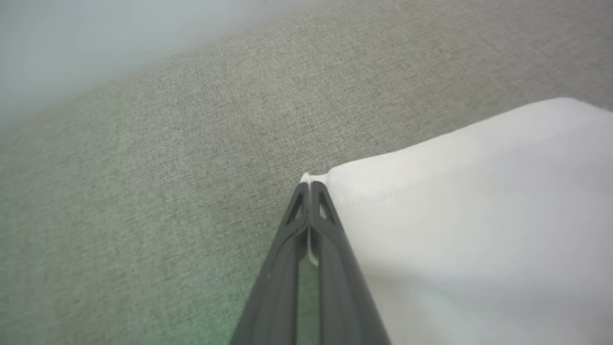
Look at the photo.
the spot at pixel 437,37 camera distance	11.9 cm
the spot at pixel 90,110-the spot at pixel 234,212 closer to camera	The spot at pixel 234,212
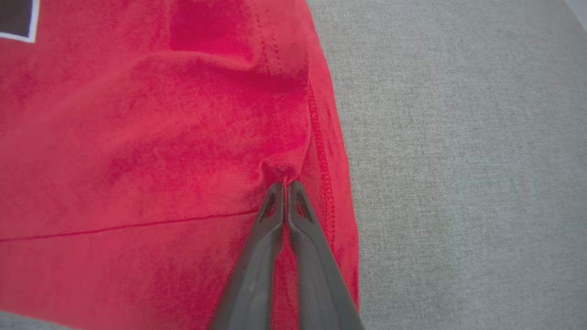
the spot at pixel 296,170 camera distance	10.8 cm
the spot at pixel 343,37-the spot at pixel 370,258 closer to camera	The spot at pixel 370,258
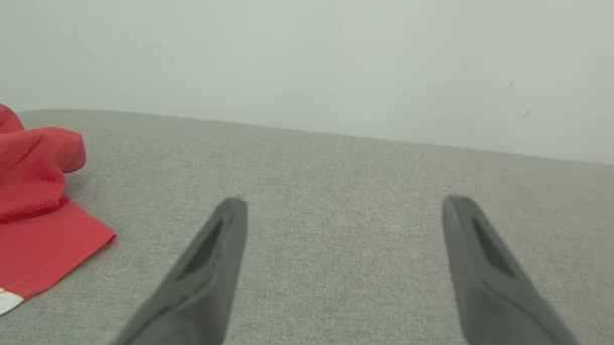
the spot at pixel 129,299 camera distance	25.6 cm
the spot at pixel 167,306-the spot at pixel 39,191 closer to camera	The spot at pixel 167,306
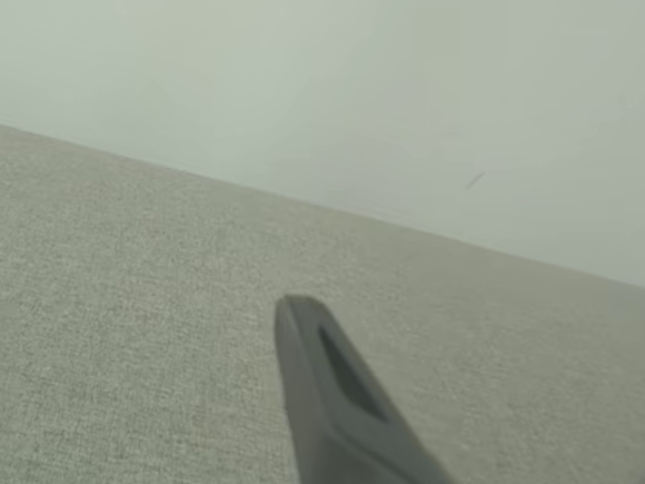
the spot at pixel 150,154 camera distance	65.0 cm
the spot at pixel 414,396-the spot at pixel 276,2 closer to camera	The spot at pixel 414,396
